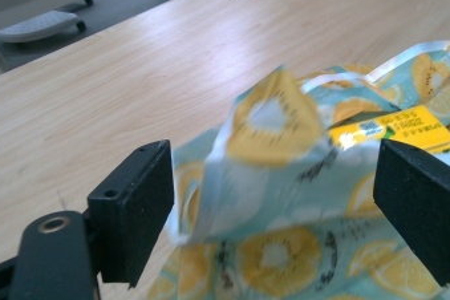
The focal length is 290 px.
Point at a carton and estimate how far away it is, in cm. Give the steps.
Pixel: (401, 129)
Edges: (340, 124), (448, 129)
Size in the image = √((448 - 340)² + (129 - 124)²) = 108 px
Real size ≈ 5.4 cm
Distance from the camera = focal length · real size / size in the image = 290 · 5.4 / 108 = 14.5 cm
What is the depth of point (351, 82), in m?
0.175
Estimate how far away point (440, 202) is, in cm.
6.7
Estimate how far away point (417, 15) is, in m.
0.416
